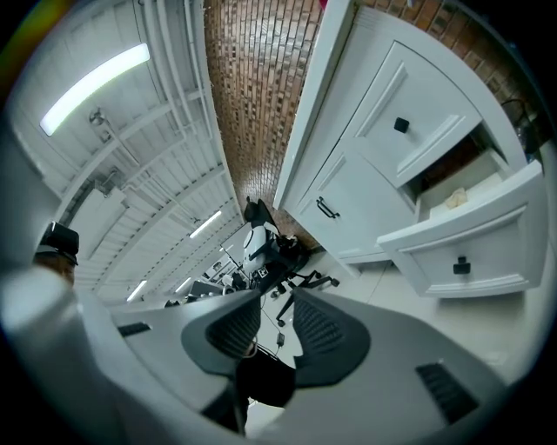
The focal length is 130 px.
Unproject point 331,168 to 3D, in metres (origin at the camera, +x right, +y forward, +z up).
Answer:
(0.177, 0.424, 0.185)

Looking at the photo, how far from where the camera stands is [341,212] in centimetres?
53.7

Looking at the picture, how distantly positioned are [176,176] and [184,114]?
3.676 feet

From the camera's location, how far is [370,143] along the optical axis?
27.6cm

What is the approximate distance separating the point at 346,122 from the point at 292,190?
43.5 cm

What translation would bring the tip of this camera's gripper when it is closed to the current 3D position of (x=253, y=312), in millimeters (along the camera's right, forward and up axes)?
(-14, -16, -19)

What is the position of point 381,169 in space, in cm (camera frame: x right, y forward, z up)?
(28.1, 29.8, 14.2)

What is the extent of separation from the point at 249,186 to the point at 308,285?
5.935 ft

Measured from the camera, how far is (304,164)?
1.653 feet

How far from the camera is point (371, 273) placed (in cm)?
71.7

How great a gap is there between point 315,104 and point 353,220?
44.3cm

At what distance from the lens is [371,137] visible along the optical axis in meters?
0.26

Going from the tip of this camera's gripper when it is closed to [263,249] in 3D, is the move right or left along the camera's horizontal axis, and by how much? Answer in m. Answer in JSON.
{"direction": "left", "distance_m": 0.114}

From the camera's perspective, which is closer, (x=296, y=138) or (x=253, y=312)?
(x=253, y=312)

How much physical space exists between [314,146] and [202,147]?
2355 mm

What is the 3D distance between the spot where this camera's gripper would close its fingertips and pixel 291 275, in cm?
113.2

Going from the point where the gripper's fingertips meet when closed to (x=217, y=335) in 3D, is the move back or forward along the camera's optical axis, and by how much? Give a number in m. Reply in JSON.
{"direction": "back", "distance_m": 0.052}

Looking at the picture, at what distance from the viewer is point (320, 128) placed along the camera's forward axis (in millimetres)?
344

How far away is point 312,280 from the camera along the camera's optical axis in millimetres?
1329

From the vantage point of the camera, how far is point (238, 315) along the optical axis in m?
0.07

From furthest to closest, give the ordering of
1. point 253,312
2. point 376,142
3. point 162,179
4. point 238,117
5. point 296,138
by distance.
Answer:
1. point 162,179
2. point 238,117
3. point 296,138
4. point 376,142
5. point 253,312

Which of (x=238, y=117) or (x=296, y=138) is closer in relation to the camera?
(x=296, y=138)

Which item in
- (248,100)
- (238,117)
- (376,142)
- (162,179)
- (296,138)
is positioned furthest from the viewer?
(162,179)

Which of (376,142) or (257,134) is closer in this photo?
(376,142)

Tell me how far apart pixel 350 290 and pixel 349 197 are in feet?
2.24

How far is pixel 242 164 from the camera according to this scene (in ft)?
6.11

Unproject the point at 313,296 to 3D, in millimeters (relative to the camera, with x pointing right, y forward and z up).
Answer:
(25, 88, -56)
